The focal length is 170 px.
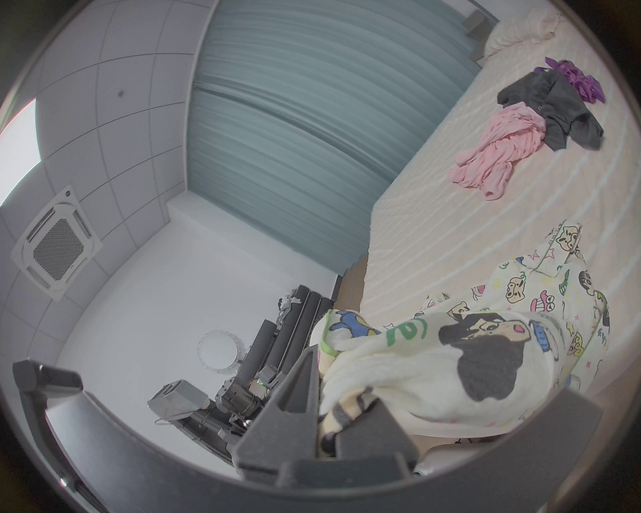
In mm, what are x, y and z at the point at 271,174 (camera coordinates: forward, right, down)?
(1813, -550, -940)

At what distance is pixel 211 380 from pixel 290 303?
4.340ft

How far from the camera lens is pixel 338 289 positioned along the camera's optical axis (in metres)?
2.488

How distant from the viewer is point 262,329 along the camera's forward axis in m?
1.774

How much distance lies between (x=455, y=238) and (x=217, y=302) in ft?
7.947

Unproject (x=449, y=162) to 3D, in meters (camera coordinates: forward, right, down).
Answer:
(0.594, 0.573, -0.416)

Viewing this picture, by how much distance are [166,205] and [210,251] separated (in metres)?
1.033

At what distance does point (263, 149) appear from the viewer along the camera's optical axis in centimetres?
162.4

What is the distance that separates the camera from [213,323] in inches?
72.42

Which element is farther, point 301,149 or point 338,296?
point 338,296

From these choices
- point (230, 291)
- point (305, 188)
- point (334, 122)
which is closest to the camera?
point (334, 122)

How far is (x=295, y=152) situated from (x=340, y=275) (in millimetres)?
1799

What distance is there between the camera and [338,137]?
4.514ft

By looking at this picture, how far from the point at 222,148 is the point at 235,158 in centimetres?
21.5

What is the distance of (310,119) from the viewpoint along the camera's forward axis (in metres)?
1.314

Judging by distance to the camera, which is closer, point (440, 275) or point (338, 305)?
point (440, 275)

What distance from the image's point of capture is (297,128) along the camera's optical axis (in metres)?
1.394

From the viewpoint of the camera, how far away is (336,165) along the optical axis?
5.153 feet

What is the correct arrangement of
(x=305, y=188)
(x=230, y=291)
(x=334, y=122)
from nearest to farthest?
1. (x=334, y=122)
2. (x=305, y=188)
3. (x=230, y=291)

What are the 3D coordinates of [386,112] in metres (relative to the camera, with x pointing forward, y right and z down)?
(1.107, 0.548, -1.192)

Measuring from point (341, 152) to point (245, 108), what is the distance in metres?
1.108

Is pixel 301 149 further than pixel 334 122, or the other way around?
pixel 301 149

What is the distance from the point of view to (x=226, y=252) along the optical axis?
2.315m
